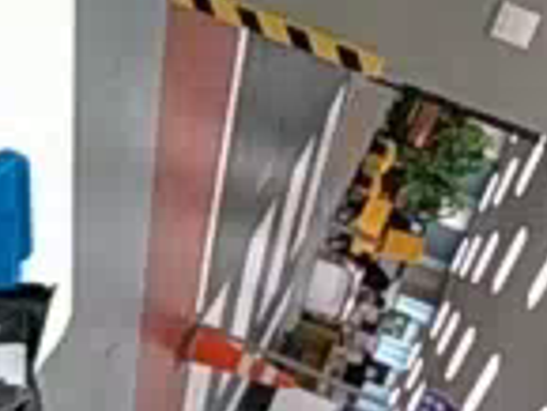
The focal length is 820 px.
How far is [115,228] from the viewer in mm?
3404

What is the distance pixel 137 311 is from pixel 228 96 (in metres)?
1.162

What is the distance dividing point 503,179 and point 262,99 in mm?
6567

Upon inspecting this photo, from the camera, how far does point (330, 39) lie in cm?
272.9

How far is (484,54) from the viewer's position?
2544mm

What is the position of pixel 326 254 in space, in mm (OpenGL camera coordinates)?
(670, -591, -10130)

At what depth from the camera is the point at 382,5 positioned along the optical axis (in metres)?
2.575

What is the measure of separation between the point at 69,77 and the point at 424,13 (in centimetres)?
197.9

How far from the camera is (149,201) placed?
3.671 metres

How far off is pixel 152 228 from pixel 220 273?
66.49 inches

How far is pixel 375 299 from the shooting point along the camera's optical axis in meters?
10.689

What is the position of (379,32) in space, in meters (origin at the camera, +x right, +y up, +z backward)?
(0.351, 0.575, -2.645)

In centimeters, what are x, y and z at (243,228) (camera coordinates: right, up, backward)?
(-19.3, -14.5, -561.6)

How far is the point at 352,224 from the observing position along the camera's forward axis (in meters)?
10.277

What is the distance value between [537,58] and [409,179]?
28.064 feet

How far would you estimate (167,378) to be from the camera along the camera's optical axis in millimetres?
5247

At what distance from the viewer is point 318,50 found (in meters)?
2.771
